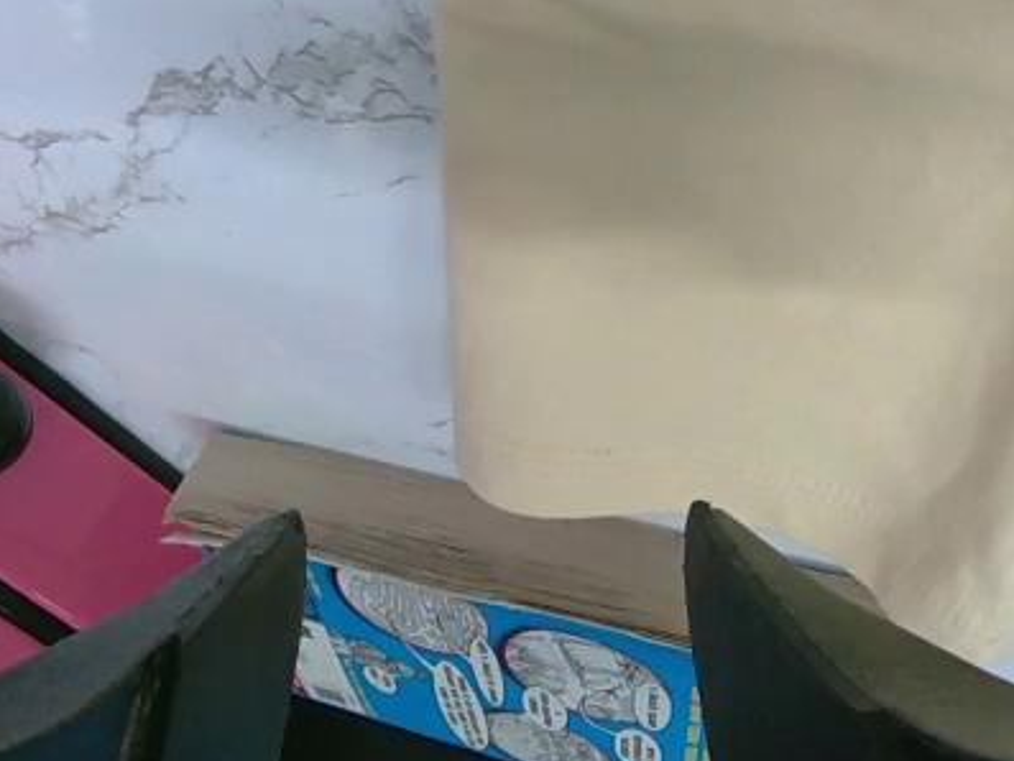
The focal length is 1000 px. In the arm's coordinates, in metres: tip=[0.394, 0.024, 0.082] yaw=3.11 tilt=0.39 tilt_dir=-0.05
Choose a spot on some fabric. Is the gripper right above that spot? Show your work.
Fabric: at (877, 121)
Spot straight below the gripper: (617, 275)
Error right in the image: about 0.036 m
Error up in the image: about 0.039 m
Image right, in the arm's axes = (cos(yaw), sin(yaw)) = (cos(3.11), sin(3.11)) = (-1.000, 0.032)
Image up, in the arm's axes = (-sin(yaw), cos(yaw)) = (-0.032, -1.000)
Move = error right * image right + error up * image up = 0.036 * (-1.000, 0.032) + 0.039 * (-0.032, -1.000) = (-0.037, -0.038) m
New position = tip + move = (0.394, 0.024) + (-0.037, -0.038) = (0.357, -0.014) m
Length of the move = sqrt((-0.037)^2 + (-0.038)^2) = 0.053 m
Lined up (within 0.02 m)? 0.053 >= 0.02, so no
